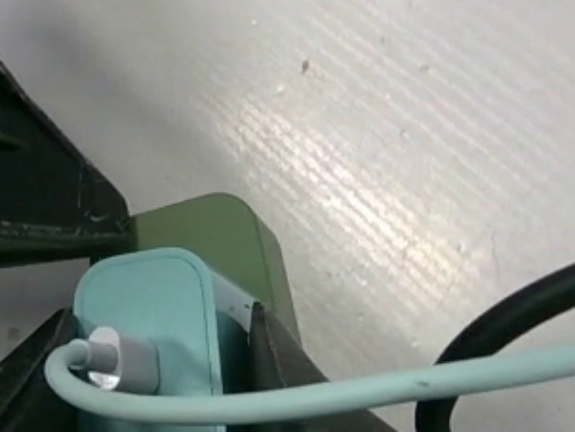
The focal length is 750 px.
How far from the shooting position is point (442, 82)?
211 mm

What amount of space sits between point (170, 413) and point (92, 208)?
8.5cm

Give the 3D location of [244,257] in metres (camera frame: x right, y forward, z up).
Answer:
(-0.010, 0.175, -0.010)

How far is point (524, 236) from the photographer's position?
197mm

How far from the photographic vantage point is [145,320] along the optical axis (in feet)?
0.425

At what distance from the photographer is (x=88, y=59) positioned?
0.233 metres

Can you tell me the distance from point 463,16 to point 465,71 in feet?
0.055

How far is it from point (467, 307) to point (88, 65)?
5.29 inches

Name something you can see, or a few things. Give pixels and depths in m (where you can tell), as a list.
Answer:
- green power strip (216, 229): 0.179 m
- pale teal cable (482, 368)

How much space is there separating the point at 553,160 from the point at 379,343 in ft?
0.210

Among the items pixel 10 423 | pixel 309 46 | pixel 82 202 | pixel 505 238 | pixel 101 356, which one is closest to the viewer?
pixel 10 423

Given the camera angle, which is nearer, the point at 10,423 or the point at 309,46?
the point at 10,423

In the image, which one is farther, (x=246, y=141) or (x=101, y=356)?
(x=246, y=141)

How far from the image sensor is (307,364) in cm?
11.6

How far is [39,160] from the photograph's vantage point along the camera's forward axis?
0.164 metres

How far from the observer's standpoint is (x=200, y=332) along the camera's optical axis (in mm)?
127

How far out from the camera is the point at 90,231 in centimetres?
17.0

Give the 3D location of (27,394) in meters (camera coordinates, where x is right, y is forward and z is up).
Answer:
(-0.035, 0.098, -0.024)
